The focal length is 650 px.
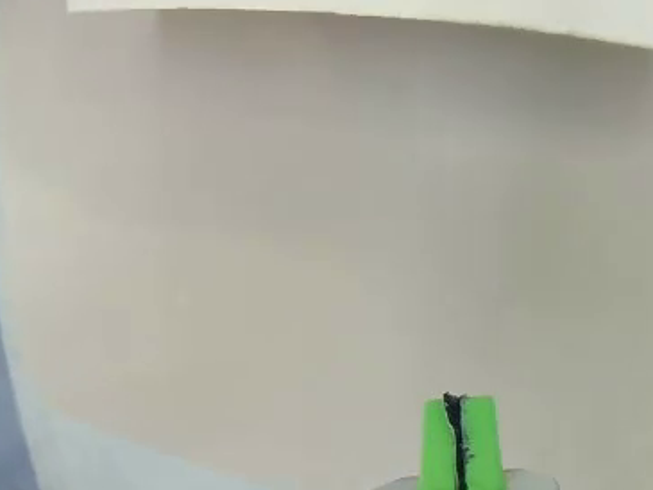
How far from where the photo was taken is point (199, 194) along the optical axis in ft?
1.322

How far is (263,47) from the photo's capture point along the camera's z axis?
35.5cm

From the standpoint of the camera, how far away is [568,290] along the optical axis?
34.4 centimetres

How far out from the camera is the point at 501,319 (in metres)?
0.364

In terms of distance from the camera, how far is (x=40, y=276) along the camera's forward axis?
1.570ft

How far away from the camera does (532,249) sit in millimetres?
344

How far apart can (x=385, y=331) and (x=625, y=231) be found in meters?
0.155

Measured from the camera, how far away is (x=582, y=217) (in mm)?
328

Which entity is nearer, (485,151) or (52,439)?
(485,151)

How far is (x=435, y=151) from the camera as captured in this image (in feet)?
1.128

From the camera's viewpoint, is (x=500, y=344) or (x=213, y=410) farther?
(x=213, y=410)

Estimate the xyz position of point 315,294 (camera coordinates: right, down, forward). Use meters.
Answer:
(-0.007, 0.030, 0.400)

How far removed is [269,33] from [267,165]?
0.077 metres

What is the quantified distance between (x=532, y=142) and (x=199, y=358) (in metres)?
0.271

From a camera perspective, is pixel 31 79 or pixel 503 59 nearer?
pixel 503 59

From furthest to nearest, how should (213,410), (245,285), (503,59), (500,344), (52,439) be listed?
(52,439) → (213,410) → (245,285) → (500,344) → (503,59)

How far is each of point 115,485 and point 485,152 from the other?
1.948 m

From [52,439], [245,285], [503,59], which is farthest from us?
[52,439]

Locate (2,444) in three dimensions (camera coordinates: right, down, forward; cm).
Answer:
(-120.7, 71.2, 210.0)

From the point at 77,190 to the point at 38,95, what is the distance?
0.242 feet

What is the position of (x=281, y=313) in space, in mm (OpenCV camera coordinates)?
(-29, 44, 414)

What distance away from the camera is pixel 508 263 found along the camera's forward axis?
351 mm

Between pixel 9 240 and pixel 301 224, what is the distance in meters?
0.257
